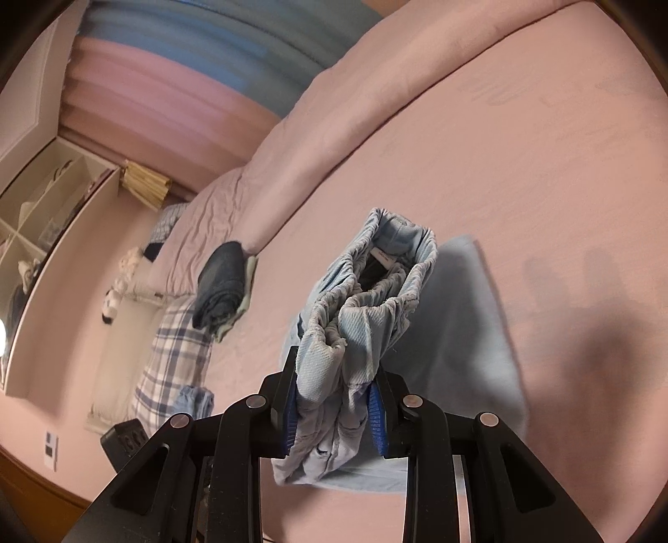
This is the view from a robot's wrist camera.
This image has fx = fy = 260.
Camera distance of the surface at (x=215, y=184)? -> About 124.3 centimeters.
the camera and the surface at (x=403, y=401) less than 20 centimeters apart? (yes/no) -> Yes.
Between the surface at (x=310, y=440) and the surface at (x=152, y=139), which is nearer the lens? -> The surface at (x=310, y=440).
